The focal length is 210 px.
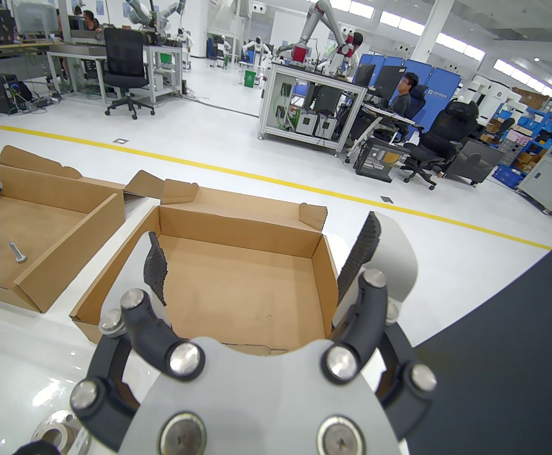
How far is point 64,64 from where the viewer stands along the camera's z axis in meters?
3.02

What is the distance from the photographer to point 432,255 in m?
1.69

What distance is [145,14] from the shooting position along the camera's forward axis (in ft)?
8.95

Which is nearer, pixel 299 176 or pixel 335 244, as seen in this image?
pixel 335 244

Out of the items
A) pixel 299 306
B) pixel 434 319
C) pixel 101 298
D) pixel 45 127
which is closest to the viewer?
pixel 101 298

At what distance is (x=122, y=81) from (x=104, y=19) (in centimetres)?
258.8

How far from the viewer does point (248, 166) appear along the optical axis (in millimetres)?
2182

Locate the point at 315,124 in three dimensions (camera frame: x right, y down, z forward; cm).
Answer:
(67.2, -126.3, 264.6)

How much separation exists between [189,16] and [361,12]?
477.8cm

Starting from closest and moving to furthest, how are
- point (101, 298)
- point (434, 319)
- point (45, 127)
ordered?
1. point (101, 298)
2. point (434, 319)
3. point (45, 127)

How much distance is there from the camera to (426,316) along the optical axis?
1241 mm

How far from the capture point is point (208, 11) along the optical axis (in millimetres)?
5618

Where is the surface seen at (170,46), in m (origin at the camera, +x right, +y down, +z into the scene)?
(-1.581, -3.031, 3.424)

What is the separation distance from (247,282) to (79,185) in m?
0.38

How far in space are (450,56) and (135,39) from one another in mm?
7780

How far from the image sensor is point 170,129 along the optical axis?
8.380ft

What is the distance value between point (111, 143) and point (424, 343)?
2893 millimetres

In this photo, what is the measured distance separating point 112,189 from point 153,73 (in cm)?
342.2

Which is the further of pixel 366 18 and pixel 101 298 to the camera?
pixel 366 18

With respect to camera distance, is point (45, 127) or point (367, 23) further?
point (367, 23)

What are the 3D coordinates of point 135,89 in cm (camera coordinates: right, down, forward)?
(-199.6, -207.4, 315.8)

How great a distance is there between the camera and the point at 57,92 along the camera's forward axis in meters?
2.93

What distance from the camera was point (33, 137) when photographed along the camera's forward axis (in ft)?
6.47
